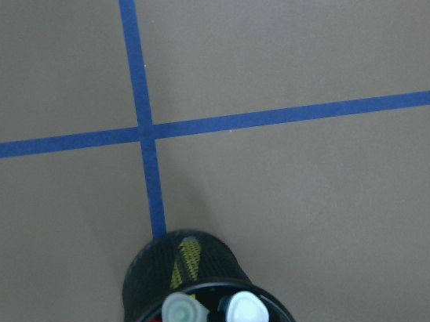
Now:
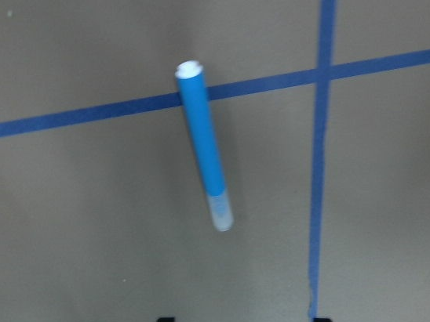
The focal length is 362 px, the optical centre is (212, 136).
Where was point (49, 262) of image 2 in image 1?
[400, 264]
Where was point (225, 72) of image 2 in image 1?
out of view
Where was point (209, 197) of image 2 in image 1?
out of view
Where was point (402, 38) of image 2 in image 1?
out of view
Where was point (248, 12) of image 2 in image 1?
out of view
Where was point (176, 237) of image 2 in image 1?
out of view
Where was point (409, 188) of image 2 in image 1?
out of view
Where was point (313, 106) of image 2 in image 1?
out of view
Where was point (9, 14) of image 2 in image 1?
out of view
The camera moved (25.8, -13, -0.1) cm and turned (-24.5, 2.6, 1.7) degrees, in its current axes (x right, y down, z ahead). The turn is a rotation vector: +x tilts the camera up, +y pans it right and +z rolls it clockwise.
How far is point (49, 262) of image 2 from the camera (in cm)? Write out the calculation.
In image 1: (400, 264)
Lens distortion: small
Without the rotation = (400, 264) rotated by (24.5, -2.6, -1.7) degrees = (372, 98)
Shift in x = 372 − 49 = 323 px
Pixels from centre = 372 − 212 = 160 px
Depth = (focal length × move right − pixels from centre × move ahead) / shift = (362 × 25.8 − 160 × (-0.1)) / 323 = (9339.6 − (-16)) / 323 = 9355.6 / 323 = 29.0 cm
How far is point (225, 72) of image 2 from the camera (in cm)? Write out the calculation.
In image 1: out of view, so can't triangulate
Depth by eye ≈ 22.7 cm
